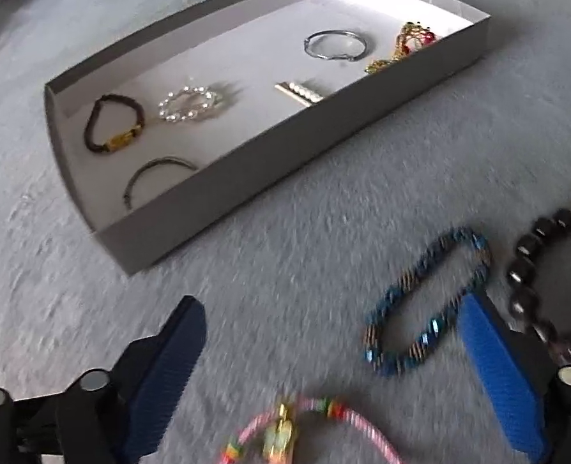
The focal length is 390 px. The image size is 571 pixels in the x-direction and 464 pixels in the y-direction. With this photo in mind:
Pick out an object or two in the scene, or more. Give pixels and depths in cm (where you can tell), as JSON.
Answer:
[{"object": "blue bead bracelet", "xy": [426, 302]}, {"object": "grey tray", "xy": [270, 159], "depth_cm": 18.4}]

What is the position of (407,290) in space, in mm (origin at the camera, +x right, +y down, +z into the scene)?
(50, 24, 155)

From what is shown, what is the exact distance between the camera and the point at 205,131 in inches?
9.25

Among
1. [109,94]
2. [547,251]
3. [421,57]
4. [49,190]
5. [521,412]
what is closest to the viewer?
[521,412]

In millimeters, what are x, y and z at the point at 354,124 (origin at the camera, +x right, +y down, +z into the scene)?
(37, -59, 207)

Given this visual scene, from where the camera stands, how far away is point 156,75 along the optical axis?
0.29 meters

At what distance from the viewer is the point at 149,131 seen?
24.5 cm

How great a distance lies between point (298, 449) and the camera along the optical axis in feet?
0.42

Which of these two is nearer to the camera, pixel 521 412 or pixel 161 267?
pixel 521 412

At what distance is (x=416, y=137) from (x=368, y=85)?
0.04m

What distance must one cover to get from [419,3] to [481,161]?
17.2 centimetres

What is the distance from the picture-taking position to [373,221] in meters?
0.18

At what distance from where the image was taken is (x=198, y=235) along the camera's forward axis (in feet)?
0.62

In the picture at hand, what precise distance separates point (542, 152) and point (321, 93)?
145 millimetres

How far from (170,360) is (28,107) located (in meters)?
0.34

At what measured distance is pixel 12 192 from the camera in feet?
0.76

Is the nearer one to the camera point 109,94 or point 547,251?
point 547,251

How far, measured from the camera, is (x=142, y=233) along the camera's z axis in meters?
0.16
